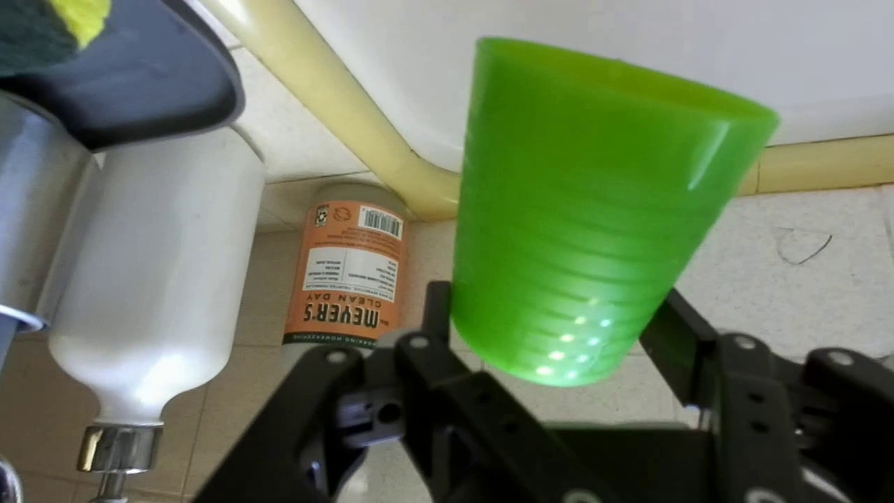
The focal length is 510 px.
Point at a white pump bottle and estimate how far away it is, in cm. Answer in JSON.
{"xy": [161, 265], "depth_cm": 23.7}
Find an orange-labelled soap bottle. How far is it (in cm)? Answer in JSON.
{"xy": [349, 272], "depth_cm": 30.0}
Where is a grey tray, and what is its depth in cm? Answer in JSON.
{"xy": [161, 84], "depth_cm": 16.6}
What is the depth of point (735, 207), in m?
0.30
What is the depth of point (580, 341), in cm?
12.4
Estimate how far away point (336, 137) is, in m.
0.28
